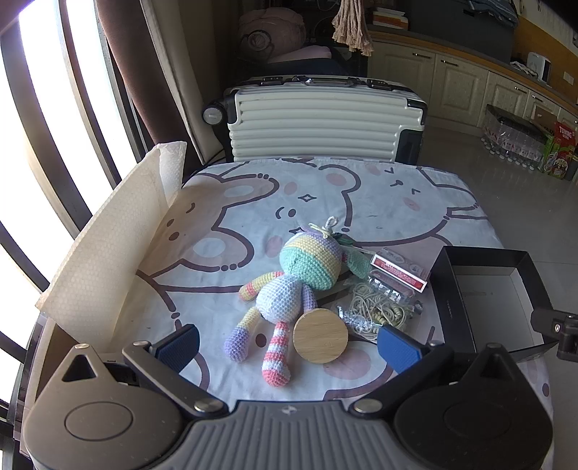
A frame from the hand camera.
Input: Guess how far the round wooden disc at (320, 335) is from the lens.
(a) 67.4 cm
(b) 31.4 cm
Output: (b) 31.4 cm
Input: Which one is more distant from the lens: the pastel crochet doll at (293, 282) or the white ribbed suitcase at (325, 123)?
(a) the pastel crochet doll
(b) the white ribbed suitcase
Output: (b) the white ribbed suitcase
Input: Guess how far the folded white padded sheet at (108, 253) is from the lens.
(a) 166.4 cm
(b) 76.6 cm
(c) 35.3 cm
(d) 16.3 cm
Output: (c) 35.3 cm
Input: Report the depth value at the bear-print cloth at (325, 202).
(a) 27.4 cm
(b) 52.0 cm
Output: (b) 52.0 cm
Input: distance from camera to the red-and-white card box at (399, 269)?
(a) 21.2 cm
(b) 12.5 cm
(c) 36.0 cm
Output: (c) 36.0 cm
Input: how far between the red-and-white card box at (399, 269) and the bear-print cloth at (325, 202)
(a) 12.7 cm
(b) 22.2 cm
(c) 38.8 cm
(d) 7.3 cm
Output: (b) 22.2 cm
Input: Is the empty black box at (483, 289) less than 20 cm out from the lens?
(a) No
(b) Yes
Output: (a) No
